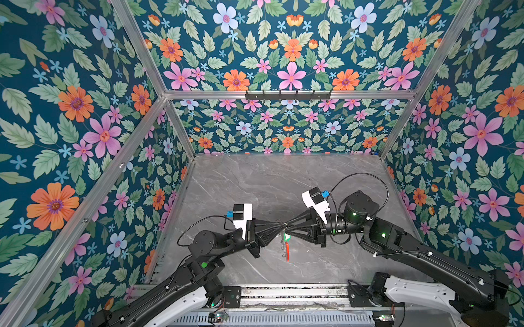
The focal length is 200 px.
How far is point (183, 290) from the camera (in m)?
0.49
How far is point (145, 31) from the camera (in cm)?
76.0
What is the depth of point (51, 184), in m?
0.51
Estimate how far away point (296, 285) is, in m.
0.79
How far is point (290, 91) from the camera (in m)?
0.96
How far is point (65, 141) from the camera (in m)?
0.54
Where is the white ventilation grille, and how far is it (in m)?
(336, 318), 0.716 m
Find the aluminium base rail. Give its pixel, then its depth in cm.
(270, 297), 76.9 cm
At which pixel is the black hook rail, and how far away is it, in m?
(313, 96), 0.932 m
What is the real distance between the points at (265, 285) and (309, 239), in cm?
39.5
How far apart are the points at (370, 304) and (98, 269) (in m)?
0.93
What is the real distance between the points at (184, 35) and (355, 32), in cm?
65.5
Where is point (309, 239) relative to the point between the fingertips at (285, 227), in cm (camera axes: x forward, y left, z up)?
-1.9, -6.1, -2.5
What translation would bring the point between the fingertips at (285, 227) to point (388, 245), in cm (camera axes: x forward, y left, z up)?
-7.9, -23.6, -2.0
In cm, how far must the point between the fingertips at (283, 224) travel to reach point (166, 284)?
31.8
